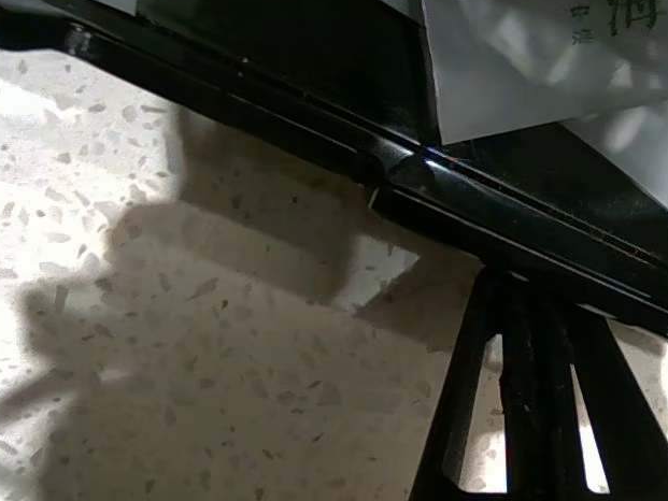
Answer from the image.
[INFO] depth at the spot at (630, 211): 5 in.
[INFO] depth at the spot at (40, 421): 6 in.
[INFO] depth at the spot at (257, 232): 6 in.
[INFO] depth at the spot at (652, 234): 5 in.
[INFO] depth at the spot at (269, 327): 6 in.
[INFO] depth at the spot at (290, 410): 6 in.
